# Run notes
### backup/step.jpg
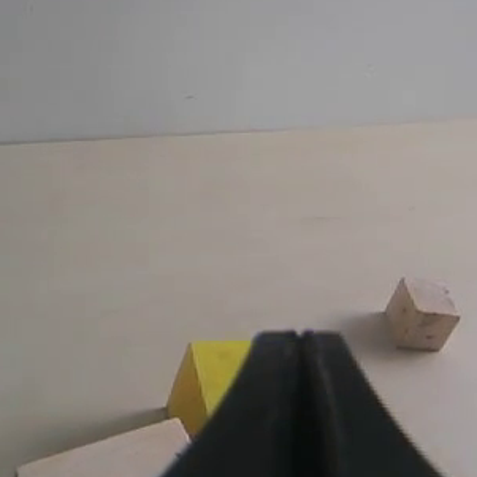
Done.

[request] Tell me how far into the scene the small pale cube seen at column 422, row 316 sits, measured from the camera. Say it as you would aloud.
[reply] Fifty-nine centimetres.
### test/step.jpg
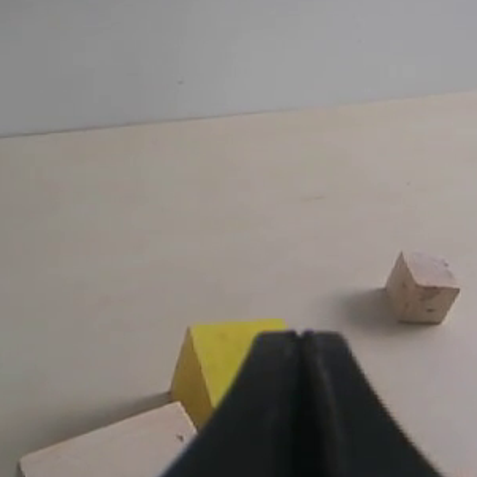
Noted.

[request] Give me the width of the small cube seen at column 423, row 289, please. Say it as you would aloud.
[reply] Six centimetres.
